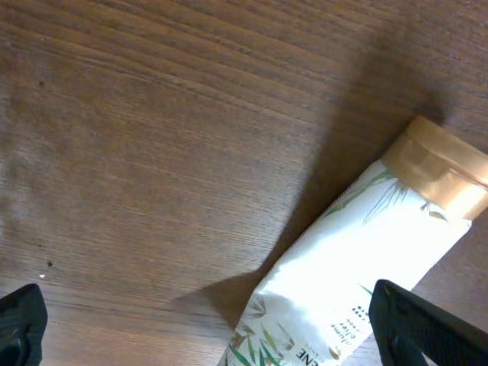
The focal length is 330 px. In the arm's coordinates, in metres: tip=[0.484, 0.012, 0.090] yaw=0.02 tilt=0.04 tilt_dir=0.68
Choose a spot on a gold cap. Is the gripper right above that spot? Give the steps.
Gold cap: pixel (461, 179)
Spot straight below the gripper: (203, 173)
Error right in the picture ≈ 0.105 m
Error up in the picture ≈ 0.017 m
Picture right, in the arm's axes = (cos(yaw), sin(yaw)) = (cos(0.02), sin(0.02)) = (1.000, 0.020)
Picture up, in the arm's axes = (-sin(yaw), cos(yaw)) = (-0.020, 1.000)
Move = error right * picture right + error up * picture up = 0.105 * (1.000, 0.020) + 0.017 * (-0.020, 1.000) = (0.105, 0.019) m
Goal = tip + move = (0.484, 0.012) + (0.105, 0.019) = (0.589, 0.031) m
Distance to move = sqrt(0.105^2 + 0.019^2) = 0.107 m
Lined up (within 0.02 m)? 0.107 >= 0.02, so no
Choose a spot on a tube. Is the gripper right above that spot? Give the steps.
Tube: pixel (403, 214)
Spot straight below the gripper: (203, 173)
Error right in the picture ≈ 0.089 m
Error up in the picture ≈ -0.003 m
Picture right, in the arm's axes = (cos(yaw), sin(yaw)) = (cos(0.02), sin(0.02)) = (1.000, 0.020)
Picture up, in the arm's axes = (-sin(yaw), cos(yaw)) = (-0.020, 1.000)
Move = error right * picture right + error up * picture up = 0.089 * (1.000, 0.020) + (-0.003) * (-0.020, 1.000) = (0.089, -0.001) m
Goal = tip + move = (0.484, 0.012) + (0.089, -0.001) = (0.573, 0.011) m
Distance to move = sqrt(0.089^2 + (-0.001)^2) = 0.089 m
Lined up (within 0.02 m)? 0.089 >= 0.02, so no
